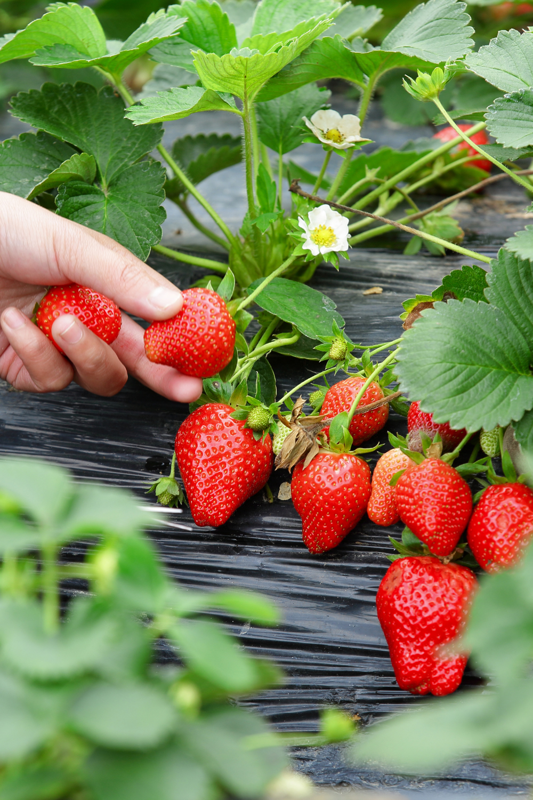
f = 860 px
The estimated distance from the white strawberry flower at (336, 128) to the green leaf at (112, 57) is 103 mm.
The real-world distance between the spot at (336, 572) and the spot at (96, 467) is approximately 110 mm.
Weighing the spot at (336, 572) against the white strawberry flower at (336, 128) for camera distance, the nearer is the spot at (336, 572).
The green leaf at (112, 57) lies at roughly 348 mm from the camera.
The distance between the lens and the spot at (82, 36) is 357 mm.
